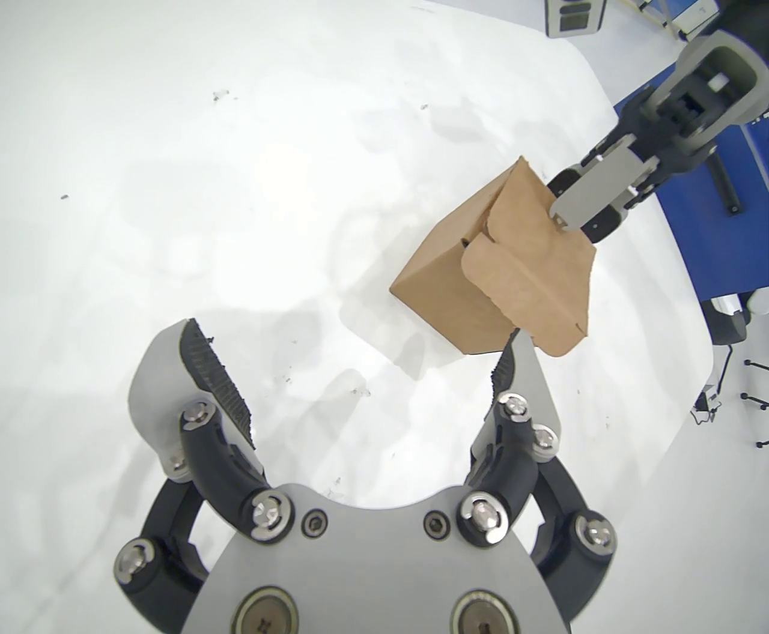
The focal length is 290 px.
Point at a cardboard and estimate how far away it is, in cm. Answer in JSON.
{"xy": [495, 267], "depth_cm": 13.4}
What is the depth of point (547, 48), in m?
0.393
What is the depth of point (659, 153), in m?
0.133
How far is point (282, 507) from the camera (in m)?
0.057
